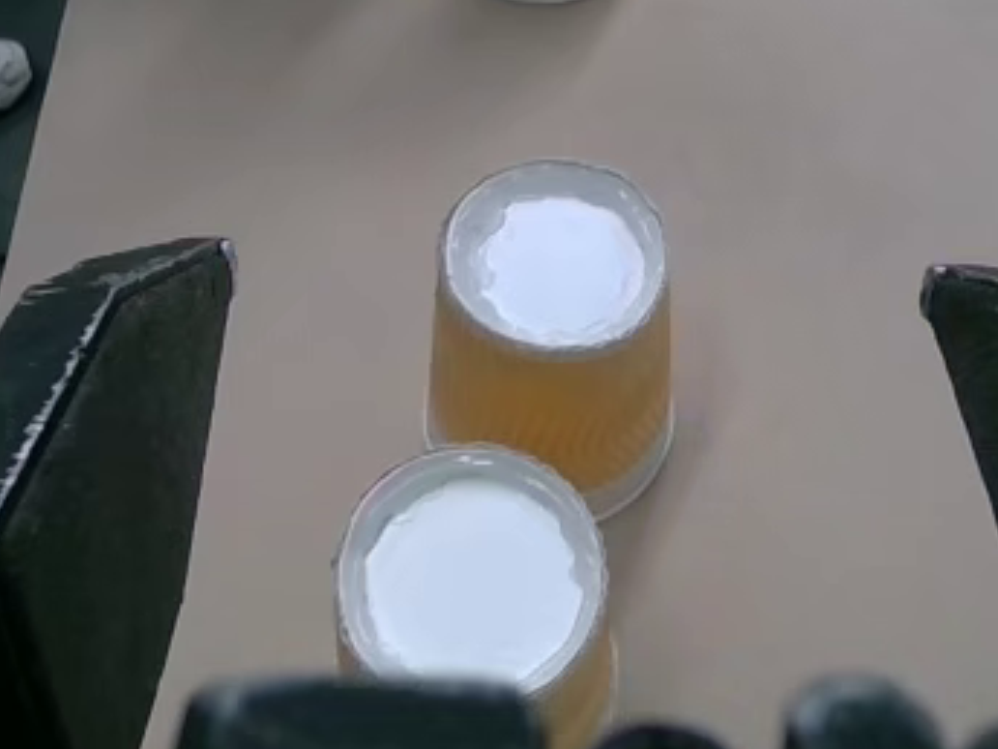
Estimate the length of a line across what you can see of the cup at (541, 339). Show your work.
Actual size ≈ 5.2 cm
Edges: (433, 339), (668, 339)
Size in pixels = 668 − 433 = 235 px
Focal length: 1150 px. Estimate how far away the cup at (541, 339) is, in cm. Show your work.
Depth = focal length × actual size ÷ size in pixels = 1150 × 5.2 ÷ 235 = 25.4 cm
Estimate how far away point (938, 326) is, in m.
0.102
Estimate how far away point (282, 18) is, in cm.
39.7
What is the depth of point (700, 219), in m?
0.348
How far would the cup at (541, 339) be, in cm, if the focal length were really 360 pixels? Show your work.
Depth = focal length × actual size ÷ size in pixels = 360 × 5.2 ÷ 235 = 8.0 cm
